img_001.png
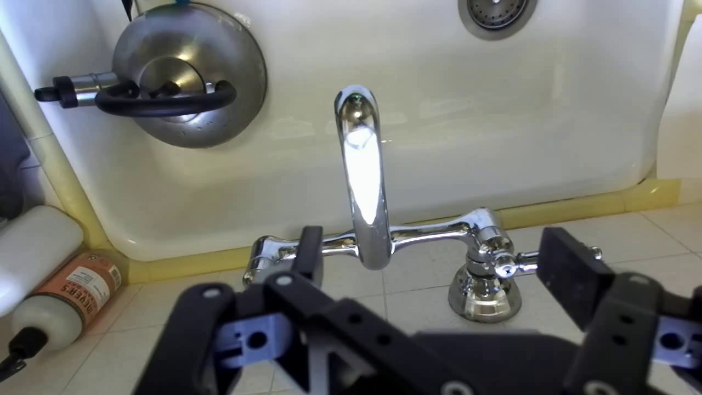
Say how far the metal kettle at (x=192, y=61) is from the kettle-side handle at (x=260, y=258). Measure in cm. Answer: 27.4
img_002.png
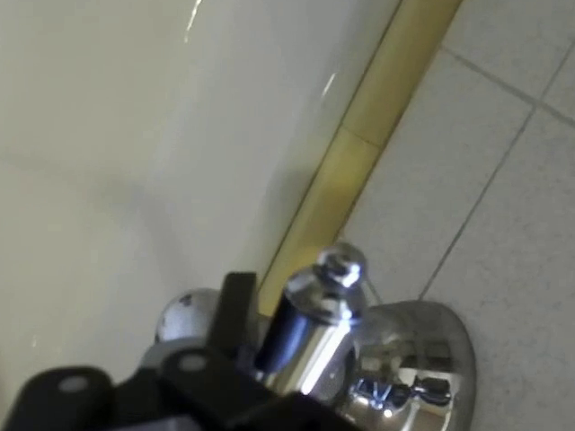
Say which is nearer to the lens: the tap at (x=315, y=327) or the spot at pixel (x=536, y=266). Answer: tap at (x=315, y=327)
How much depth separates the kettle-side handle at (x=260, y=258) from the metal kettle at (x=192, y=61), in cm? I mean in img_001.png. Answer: 12.4
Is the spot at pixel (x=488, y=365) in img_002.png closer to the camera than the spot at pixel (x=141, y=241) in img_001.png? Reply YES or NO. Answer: YES
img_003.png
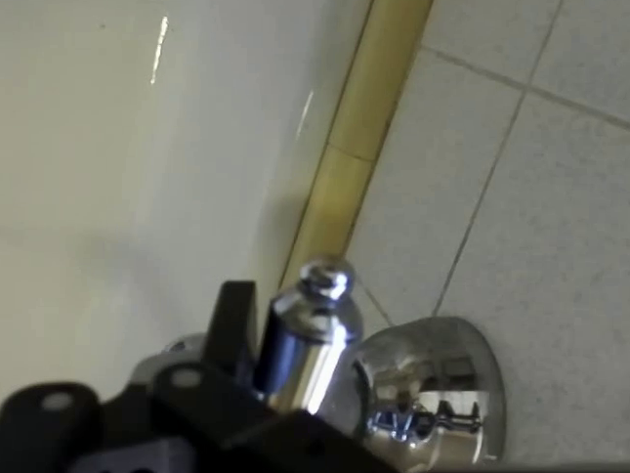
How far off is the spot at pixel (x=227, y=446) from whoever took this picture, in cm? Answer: 9.5
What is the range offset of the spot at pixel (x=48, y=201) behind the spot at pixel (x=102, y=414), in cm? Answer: 37.2
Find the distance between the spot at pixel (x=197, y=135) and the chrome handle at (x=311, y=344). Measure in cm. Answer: 32.2
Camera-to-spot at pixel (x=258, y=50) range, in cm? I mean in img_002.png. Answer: 40.9
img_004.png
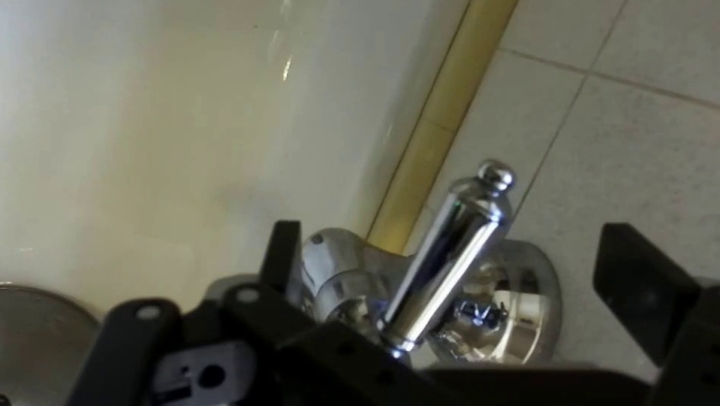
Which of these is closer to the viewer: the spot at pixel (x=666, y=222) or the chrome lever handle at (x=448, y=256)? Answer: chrome lever handle at (x=448, y=256)
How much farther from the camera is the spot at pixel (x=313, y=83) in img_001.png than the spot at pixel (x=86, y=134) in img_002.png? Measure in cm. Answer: 12.3
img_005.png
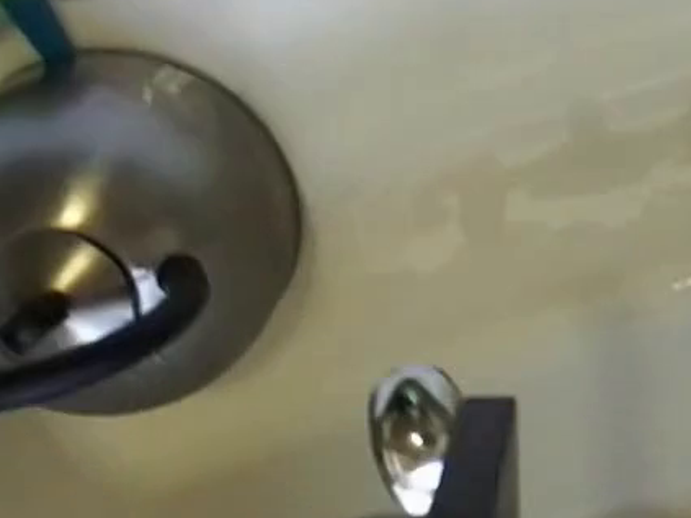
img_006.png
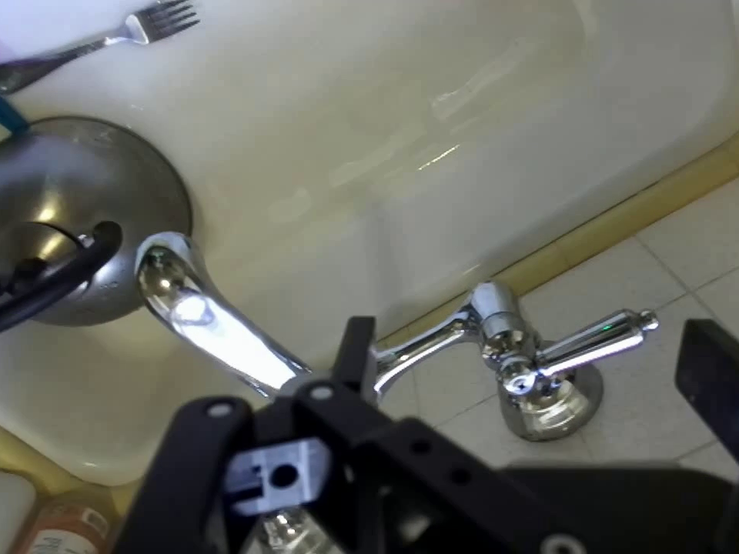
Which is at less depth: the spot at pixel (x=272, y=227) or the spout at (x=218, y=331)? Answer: spout at (x=218, y=331)
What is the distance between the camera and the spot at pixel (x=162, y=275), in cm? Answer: 23.8
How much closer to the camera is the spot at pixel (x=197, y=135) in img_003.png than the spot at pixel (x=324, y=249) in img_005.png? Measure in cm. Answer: 28.4
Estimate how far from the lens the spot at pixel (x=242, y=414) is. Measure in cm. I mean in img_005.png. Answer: 78.2
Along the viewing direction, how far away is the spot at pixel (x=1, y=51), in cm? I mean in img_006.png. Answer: 54.1
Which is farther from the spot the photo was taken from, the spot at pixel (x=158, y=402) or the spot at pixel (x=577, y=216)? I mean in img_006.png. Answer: spot at pixel (x=158, y=402)
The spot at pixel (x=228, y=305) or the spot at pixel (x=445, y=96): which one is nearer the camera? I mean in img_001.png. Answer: spot at pixel (x=228, y=305)
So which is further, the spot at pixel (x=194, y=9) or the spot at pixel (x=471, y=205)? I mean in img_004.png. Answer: spot at pixel (x=194, y=9)
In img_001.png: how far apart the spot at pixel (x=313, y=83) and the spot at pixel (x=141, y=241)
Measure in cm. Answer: 33.0
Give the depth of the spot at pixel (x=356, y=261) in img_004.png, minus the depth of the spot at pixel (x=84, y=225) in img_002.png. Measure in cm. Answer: -29.9
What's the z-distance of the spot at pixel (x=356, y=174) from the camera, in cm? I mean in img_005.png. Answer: 70.8
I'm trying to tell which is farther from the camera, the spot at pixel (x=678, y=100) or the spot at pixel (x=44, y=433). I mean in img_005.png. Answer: spot at pixel (x=44, y=433)
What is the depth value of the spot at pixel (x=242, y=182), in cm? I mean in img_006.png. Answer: 60.5
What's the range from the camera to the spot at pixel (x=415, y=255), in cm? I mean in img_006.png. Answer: 54.3
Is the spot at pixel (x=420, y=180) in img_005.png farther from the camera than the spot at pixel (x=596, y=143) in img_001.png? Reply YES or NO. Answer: YES
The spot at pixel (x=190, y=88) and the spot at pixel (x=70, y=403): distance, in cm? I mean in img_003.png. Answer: 37.6
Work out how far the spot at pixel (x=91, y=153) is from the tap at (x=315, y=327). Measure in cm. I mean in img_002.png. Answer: 38.2
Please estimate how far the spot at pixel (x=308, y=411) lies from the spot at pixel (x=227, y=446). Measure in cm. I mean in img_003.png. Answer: 1.2
